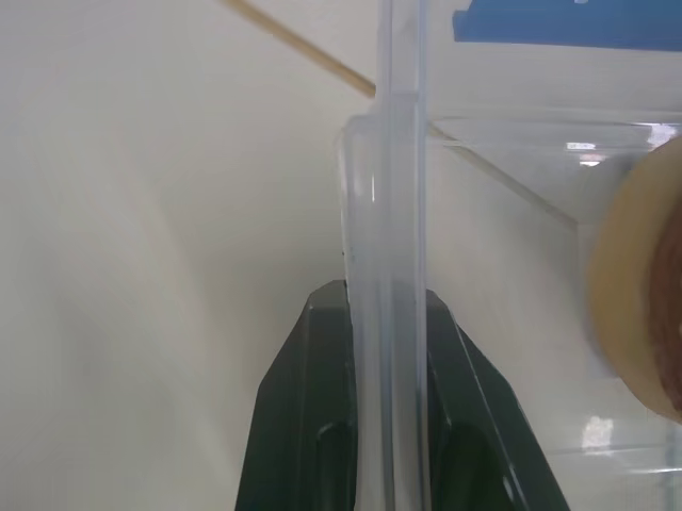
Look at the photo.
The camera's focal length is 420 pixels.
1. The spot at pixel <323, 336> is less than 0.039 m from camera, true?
No
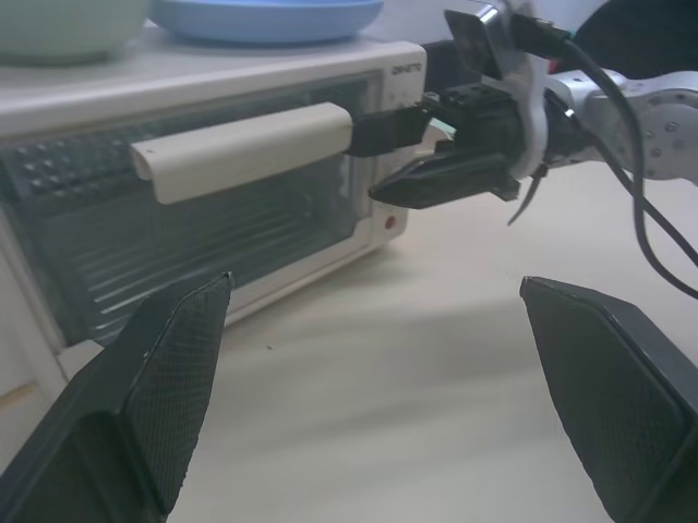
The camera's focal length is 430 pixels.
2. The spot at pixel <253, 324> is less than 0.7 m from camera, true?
Yes
